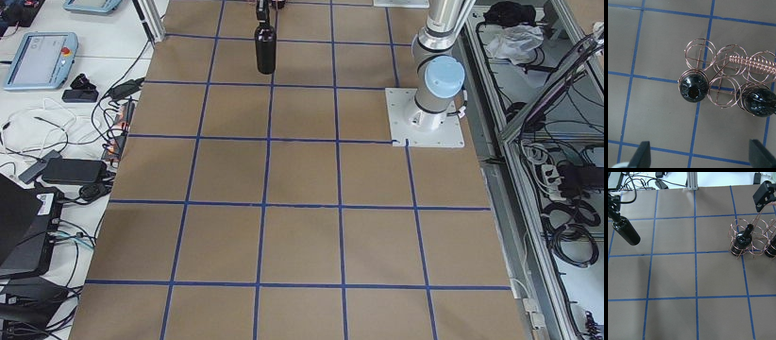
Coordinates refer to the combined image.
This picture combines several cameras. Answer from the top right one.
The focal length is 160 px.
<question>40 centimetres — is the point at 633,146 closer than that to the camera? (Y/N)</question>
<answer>N</answer>
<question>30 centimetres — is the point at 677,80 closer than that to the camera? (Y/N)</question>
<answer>N</answer>
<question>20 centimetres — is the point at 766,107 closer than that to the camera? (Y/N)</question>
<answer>N</answer>
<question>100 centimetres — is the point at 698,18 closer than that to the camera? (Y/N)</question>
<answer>Y</answer>
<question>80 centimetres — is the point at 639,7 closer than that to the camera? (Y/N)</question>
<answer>Y</answer>
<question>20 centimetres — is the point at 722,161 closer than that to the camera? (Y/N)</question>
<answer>N</answer>
